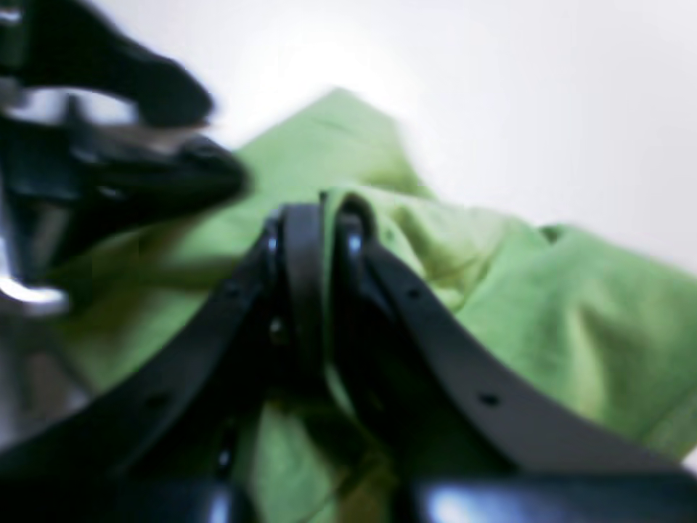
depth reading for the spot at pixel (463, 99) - 249 mm
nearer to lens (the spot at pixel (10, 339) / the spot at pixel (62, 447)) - The spot at pixel (62, 447)
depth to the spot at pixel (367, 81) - 236 mm
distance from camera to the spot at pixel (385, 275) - 91 mm
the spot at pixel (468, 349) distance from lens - 69 mm
